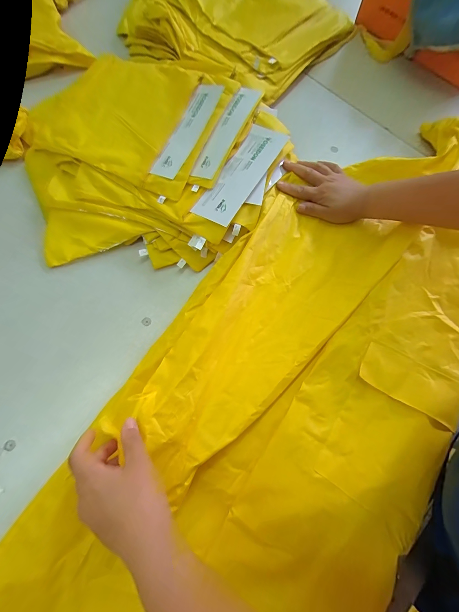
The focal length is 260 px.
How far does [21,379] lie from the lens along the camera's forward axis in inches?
15.24

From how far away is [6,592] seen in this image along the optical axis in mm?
297

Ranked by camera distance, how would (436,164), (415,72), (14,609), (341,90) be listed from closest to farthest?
(14,609), (436,164), (415,72), (341,90)

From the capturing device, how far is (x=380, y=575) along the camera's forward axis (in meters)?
0.302

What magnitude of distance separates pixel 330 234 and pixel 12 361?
0.552 meters

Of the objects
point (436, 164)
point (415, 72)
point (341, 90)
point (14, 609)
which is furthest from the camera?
point (341, 90)

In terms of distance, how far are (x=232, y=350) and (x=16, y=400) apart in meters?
0.324

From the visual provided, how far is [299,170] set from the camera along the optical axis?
18.27 inches

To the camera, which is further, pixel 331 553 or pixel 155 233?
pixel 155 233

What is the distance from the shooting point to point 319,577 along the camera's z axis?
0.990 feet

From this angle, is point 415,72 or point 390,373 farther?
point 415,72

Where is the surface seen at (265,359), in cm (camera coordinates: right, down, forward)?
(5.1, 7.6, 36.6)

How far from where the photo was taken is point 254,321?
38.8cm

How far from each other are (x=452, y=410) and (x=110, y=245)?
55.7 centimetres

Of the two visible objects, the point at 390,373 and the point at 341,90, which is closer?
the point at 390,373

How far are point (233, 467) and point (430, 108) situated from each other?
0.941m

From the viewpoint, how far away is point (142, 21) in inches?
20.90

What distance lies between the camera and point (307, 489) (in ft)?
1.046

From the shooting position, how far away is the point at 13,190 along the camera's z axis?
1.490ft

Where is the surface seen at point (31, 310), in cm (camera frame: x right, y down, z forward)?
(-31.7, 0.7, 41.8)

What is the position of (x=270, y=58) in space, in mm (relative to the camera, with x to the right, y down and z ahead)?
(80, -489, 516)

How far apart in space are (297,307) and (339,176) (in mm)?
256

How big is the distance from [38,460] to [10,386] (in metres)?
0.115
